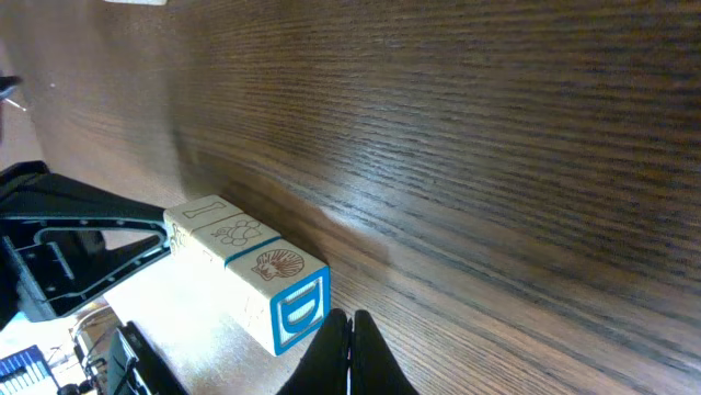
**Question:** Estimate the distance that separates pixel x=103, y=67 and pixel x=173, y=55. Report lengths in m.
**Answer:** roughly 0.144 m

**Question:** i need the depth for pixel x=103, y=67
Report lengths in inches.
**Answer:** roughly 11.3 in

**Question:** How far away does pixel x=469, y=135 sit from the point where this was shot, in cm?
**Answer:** roughly 8.9 cm

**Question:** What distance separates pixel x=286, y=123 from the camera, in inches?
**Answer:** roughly 5.5 in

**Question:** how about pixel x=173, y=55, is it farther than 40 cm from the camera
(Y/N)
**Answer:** N

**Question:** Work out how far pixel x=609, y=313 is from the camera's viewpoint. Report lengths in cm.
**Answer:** roughly 7.8 cm

